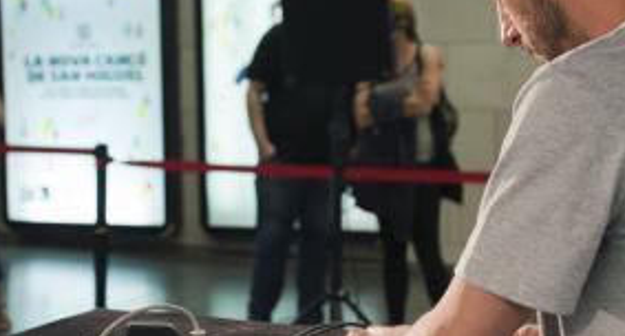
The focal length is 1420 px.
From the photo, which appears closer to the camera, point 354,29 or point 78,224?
point 354,29

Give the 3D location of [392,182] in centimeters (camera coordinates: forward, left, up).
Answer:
(537, -30, -5)

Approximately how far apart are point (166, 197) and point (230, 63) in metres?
0.87

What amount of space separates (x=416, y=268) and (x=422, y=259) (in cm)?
208

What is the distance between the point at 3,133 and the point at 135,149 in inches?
34.6

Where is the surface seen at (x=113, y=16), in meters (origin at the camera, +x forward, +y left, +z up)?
(8.15, 1.14, 0.87)

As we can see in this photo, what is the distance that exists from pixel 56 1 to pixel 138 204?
127 cm

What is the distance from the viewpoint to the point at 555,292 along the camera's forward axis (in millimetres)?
1261

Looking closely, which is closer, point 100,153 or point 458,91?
point 100,153

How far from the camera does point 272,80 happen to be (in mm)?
5412

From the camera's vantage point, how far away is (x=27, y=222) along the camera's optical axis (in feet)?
27.9

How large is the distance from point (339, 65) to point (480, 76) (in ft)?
9.16

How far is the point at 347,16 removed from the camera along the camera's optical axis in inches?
190

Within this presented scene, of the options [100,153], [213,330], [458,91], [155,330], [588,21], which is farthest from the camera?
[458,91]

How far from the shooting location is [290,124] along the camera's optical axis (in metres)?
5.41

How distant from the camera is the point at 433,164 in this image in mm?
5639

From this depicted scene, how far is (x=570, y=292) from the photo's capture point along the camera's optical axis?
1.26m

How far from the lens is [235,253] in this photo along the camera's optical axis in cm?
821

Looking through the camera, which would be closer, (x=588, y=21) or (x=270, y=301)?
(x=588, y=21)

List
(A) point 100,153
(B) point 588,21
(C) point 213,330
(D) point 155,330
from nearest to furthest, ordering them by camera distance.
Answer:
(B) point 588,21 < (D) point 155,330 < (C) point 213,330 < (A) point 100,153

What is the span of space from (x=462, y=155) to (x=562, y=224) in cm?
641

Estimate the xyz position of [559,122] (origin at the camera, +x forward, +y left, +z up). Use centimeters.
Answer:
(124, -22, 4)

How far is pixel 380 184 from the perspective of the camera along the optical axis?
5.38 meters
